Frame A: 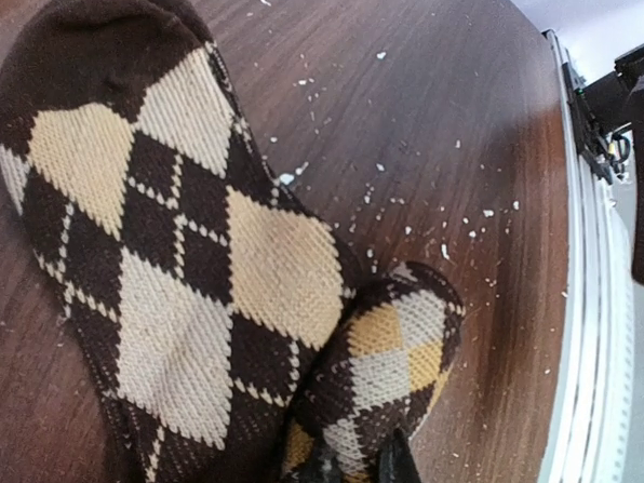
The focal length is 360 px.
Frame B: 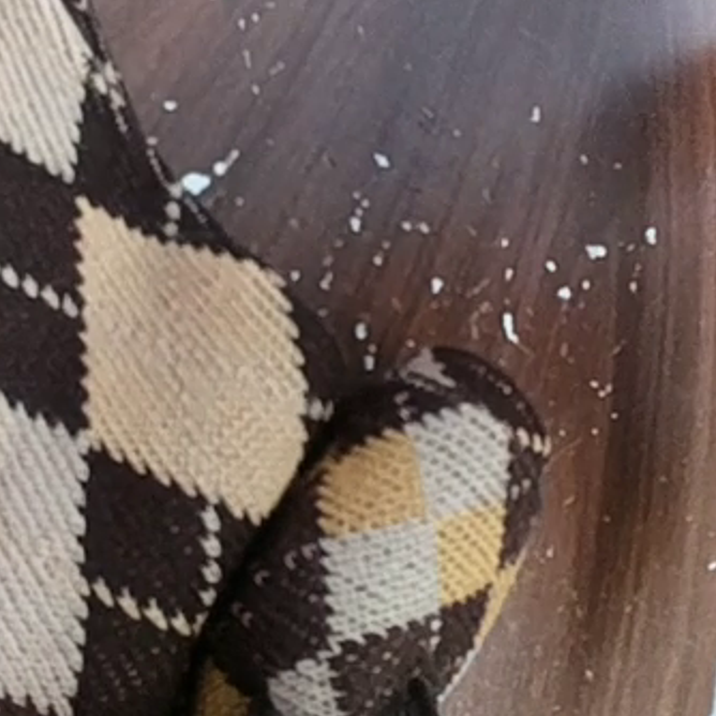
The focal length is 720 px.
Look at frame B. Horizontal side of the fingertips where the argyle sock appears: left
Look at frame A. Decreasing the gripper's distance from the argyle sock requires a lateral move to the left.
